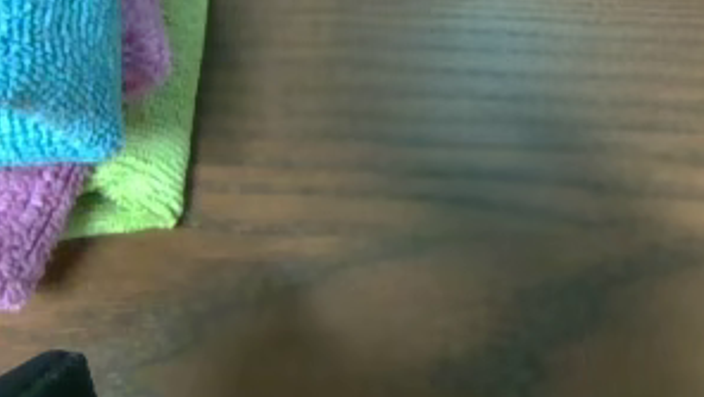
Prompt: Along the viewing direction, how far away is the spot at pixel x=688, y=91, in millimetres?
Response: Looks like 200 millimetres.

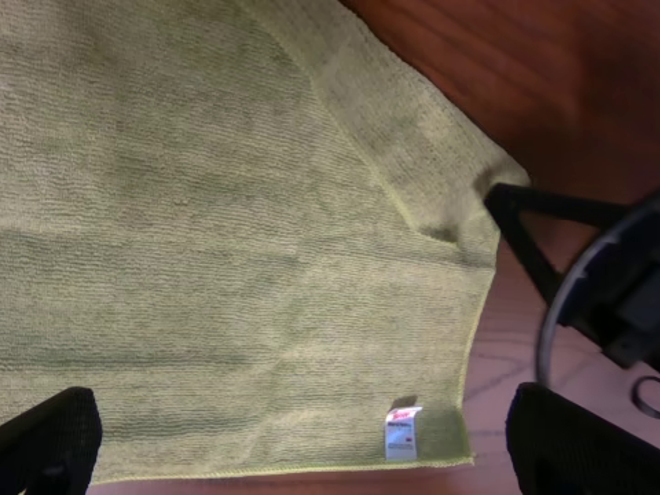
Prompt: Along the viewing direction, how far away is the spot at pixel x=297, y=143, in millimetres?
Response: Looks like 232 millimetres.

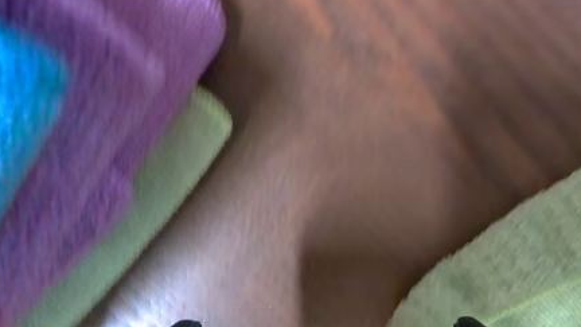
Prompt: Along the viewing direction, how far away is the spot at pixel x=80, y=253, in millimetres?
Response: Looks like 122 millimetres.

